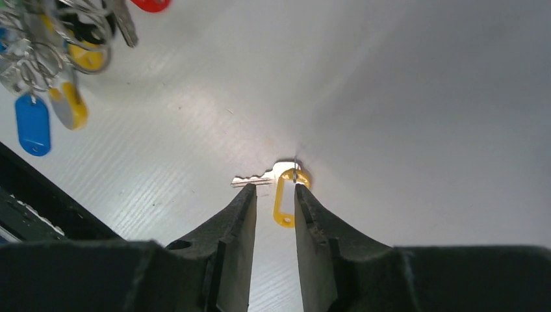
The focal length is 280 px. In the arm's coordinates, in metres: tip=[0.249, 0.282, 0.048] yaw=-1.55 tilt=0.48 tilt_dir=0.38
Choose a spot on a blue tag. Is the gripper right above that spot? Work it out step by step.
Blue tag: at (31, 112)
Where the gripper would land: (286, 153)
Error right in the image ≈ -0.188 m
Error up in the image ≈ 0.023 m
Image right, in the arm's axes = (cos(yaw), sin(yaw)) = (cos(-1.55), sin(-1.55)) = (0.021, -1.000)
Image up, in the arm's axes = (-sin(yaw), cos(yaw)) = (1.000, 0.021)
Move = error right * image right + error up * image up = -0.188 * (0.021, -1.000) + 0.023 * (1.000, 0.021) = (0.019, 0.188) m
New position = tip + move = (0.249, 0.282) + (0.019, 0.188) = (0.268, 0.470) m
Distance to move = sqrt(0.019^2 + 0.188^2) = 0.189 m
Lined up (within 0.02 m)? 0.189 >= 0.02, so no
